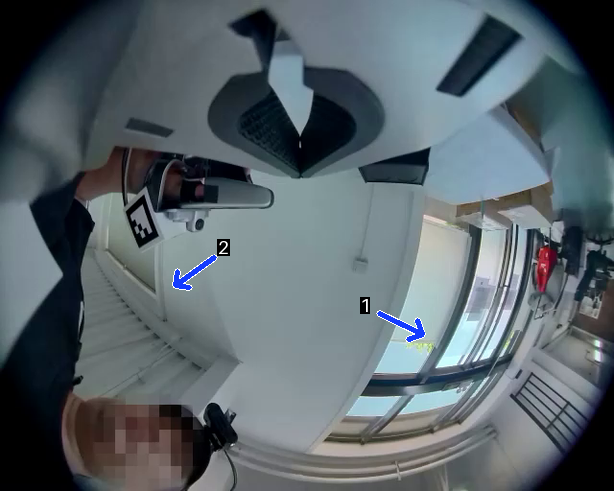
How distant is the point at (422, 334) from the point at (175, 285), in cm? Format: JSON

{"answer_cm": 268.8}

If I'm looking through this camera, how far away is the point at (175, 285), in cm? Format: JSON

{"answer_cm": 117.9}

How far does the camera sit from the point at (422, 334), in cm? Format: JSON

{"answer_cm": 118.0}

